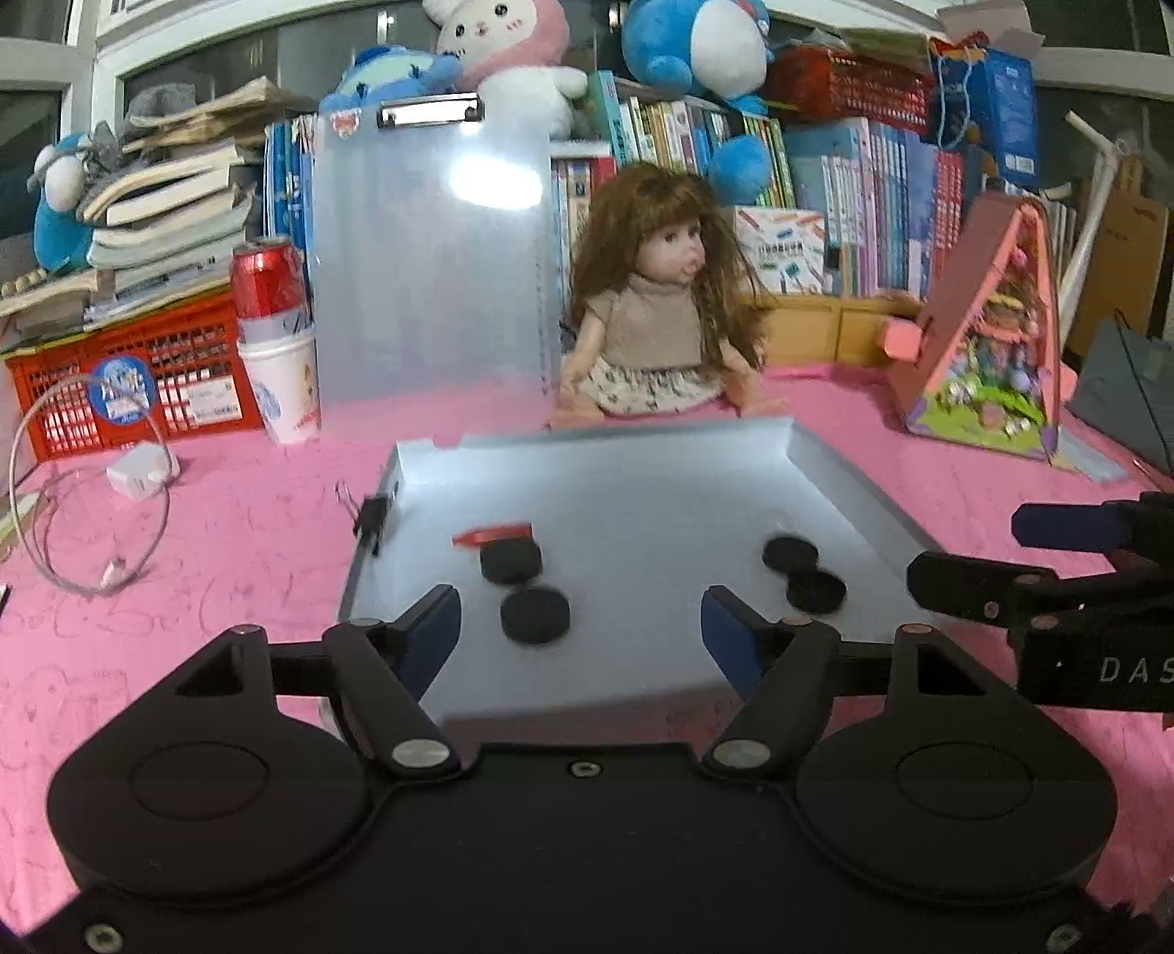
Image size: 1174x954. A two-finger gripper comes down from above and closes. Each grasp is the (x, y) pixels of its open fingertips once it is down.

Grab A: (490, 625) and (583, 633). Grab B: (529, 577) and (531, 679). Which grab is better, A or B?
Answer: A

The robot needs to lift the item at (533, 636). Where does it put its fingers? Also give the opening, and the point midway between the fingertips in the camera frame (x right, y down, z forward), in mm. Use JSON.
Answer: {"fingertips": [[480, 627], [594, 618]], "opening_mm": 56, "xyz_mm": [-23, 79, 259]}

